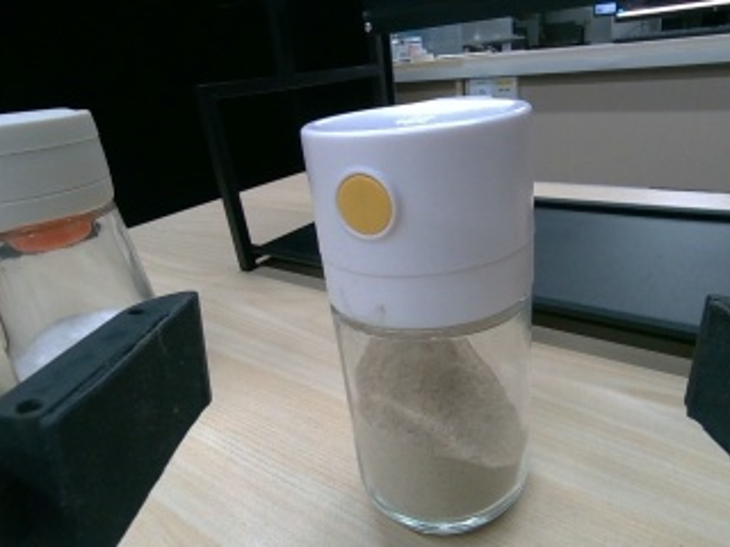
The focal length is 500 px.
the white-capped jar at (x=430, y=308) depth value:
12 cm
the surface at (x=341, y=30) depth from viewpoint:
128 cm
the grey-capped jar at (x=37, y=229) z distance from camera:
19 cm
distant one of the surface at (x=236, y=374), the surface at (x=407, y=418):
The surface at (x=236, y=374)
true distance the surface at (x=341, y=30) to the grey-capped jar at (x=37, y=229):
125 cm
